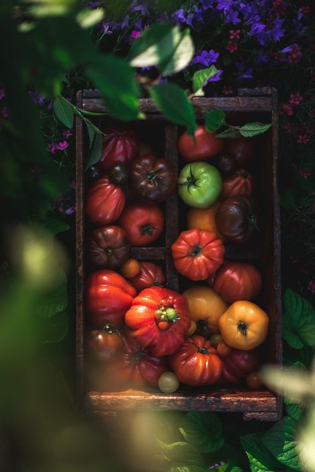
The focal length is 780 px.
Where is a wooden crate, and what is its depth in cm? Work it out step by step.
Position in the image: (174, 281)
Edges: (187, 409), (206, 98)
Span in pixels = sqrt((206 - 187)**2 + (409 - 98)**2) = 312 px
Physical span ~ 49.5 cm
Distance = focal length * physical span / span in pixels = 780 * 49.5 / 312 = 123.8 cm
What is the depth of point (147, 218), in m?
1.28
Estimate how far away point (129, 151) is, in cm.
129.0
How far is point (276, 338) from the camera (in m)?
1.24
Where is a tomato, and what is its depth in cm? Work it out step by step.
Position in the image: (157, 318)
Edges: (153, 287), (165, 355)
Span in pixels = sqrt((165 - 153)**2 + (355 - 287)**2) = 69 px
Physical span ~ 11.0 cm
Distance = focal length * physical span / span in pixels = 780 * 11.0 / 69 = 124.3 cm
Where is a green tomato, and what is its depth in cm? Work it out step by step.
Position in the image: (199, 184)
Edges: (198, 208), (201, 162)
Span in pixels = sqrt((201 - 198)**2 + (208 - 162)**2) = 46 px
Physical span ~ 7.5 cm
Distance = focal length * physical span / span in pixels = 780 * 7.5 / 46 = 127.2 cm
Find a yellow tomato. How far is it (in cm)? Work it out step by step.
Position in the image: (244, 325)
Edges: (219, 328), (268, 322)
Span in pixels = sqrt((268 - 219)**2 + (328 - 322)**2) = 49 px
Physical span ~ 7.9 cm
Distance = focal length * physical span / span in pixels = 780 * 7.9 / 49 = 125.8 cm
